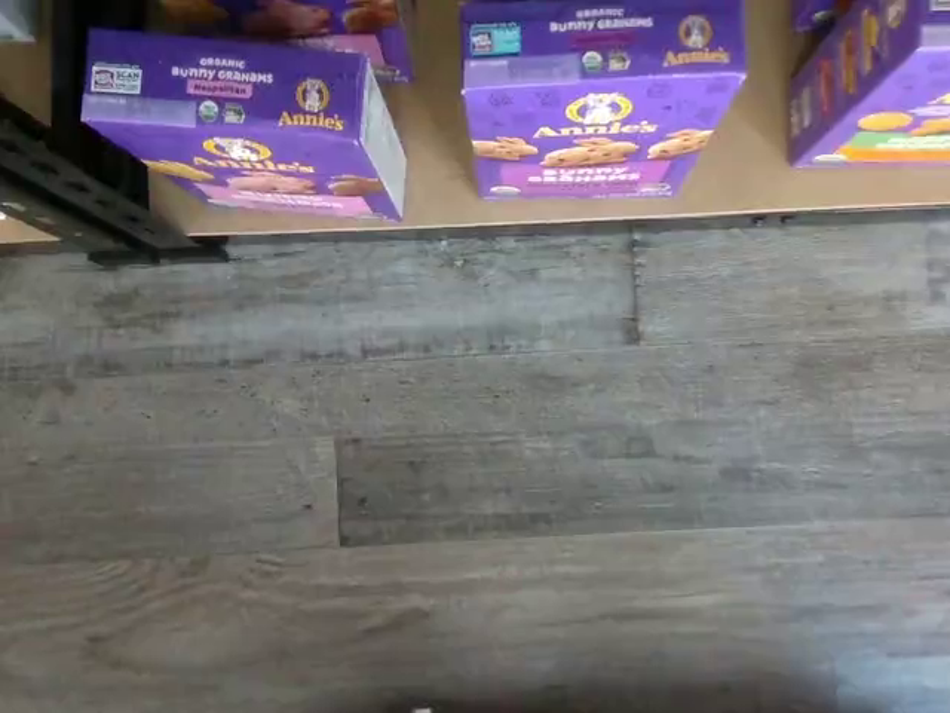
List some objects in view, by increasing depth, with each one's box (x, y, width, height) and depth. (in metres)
1. purple cracker box: [82, 30, 325, 190], 0.439 m
2. purple cracker box: [463, 0, 282, 199], 0.454 m
3. purple cracker box: [790, 0, 160, 166], 0.485 m
4. black metal shelf rack: [0, 0, 227, 266], 0.496 m

